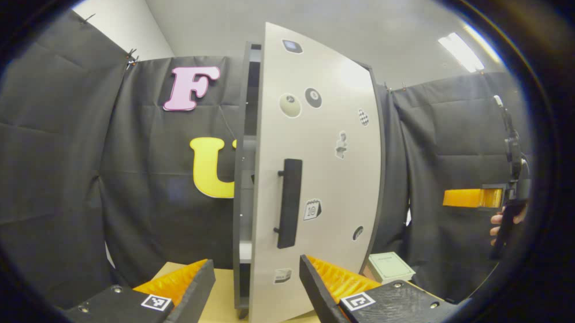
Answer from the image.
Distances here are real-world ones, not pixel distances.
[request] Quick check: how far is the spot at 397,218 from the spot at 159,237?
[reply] Around 59.2 inches.
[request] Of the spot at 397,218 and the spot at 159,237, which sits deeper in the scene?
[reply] The spot at 397,218.
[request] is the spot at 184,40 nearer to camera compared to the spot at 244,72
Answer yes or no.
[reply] No.
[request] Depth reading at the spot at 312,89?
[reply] Around 12.7 inches.
